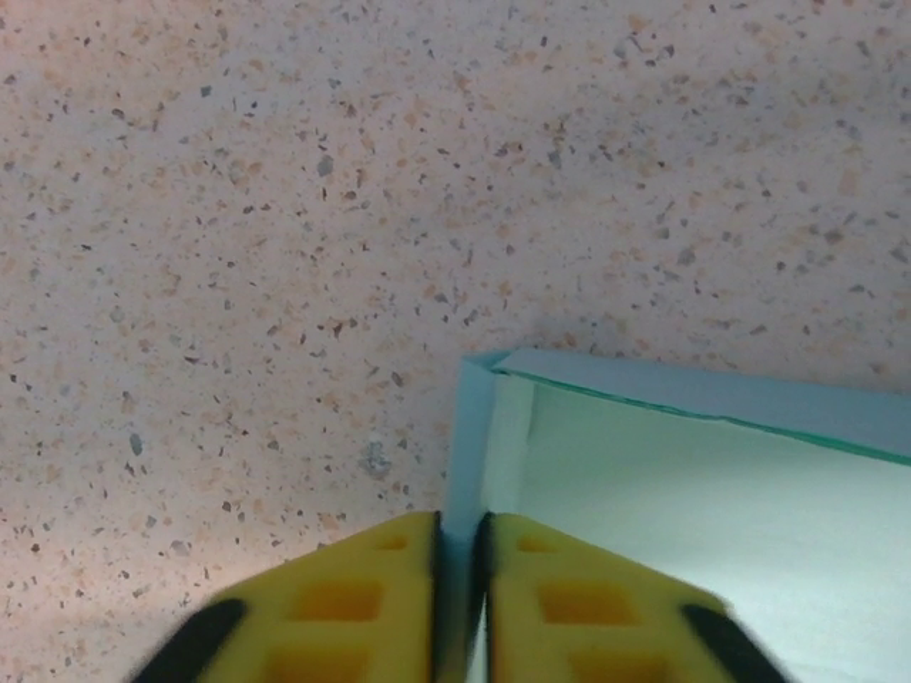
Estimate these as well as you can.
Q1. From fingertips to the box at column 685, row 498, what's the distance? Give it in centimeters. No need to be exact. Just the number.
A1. 5

